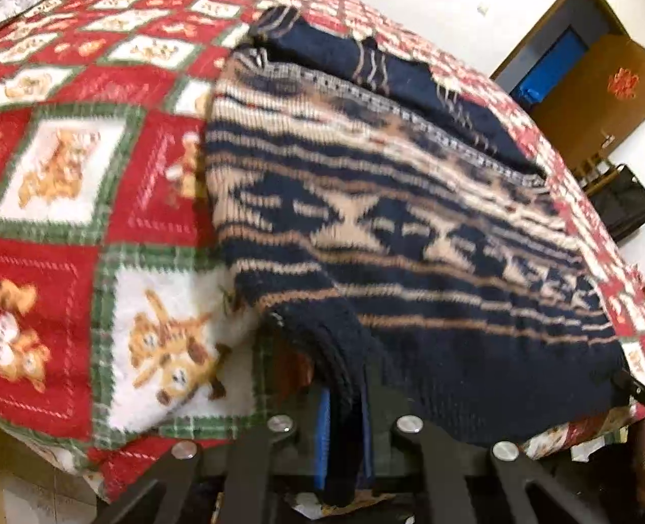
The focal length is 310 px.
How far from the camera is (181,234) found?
0.139 m

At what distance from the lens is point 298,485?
5.8 centimetres

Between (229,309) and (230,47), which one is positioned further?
(230,47)

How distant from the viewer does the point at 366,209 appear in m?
0.181

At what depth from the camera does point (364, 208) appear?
180 mm

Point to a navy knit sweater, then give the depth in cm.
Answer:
(406,242), 18.2 cm

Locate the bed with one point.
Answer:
[49, 191]

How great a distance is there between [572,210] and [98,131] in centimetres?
78.6

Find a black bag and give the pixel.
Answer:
[619, 202]

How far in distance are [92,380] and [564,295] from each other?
38.6cm

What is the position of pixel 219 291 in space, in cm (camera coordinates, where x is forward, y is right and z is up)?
(13.6, -4.7, -1.3)

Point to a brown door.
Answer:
(604,85)

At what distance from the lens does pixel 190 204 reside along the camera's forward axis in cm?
14.6

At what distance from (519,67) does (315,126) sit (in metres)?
4.570

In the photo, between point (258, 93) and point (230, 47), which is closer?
point (258, 93)

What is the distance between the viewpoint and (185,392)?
0.115 metres

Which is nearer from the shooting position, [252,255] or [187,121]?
[252,255]

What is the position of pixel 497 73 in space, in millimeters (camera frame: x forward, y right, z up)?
(1995, 1443, 1659)

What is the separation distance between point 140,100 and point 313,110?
0.129 meters

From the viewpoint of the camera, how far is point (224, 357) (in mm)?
127

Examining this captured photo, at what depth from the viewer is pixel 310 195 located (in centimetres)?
16.6
